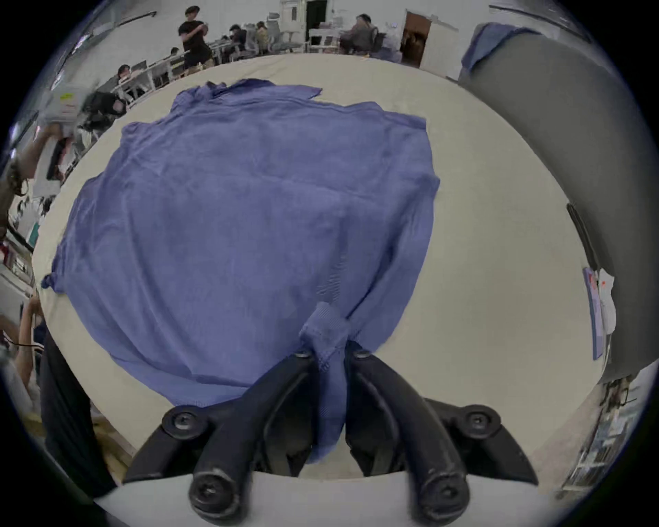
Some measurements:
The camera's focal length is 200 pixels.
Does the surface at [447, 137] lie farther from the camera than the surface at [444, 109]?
No.
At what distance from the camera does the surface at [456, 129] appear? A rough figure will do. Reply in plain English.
The depth at the surface at [456, 129] is 24 cm.
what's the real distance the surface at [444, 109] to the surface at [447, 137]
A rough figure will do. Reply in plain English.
The segment joining the surface at [444, 109] and the surface at [447, 137] has a length of 17 cm.
